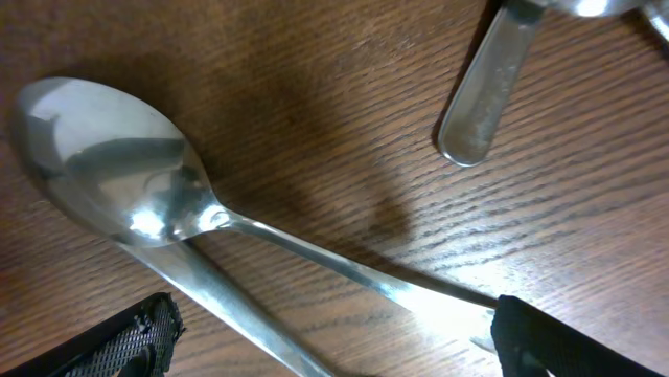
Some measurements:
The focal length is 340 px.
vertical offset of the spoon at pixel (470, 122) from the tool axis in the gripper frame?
up 1.7in
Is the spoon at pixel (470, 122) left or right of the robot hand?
right
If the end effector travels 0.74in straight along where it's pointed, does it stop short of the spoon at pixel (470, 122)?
yes
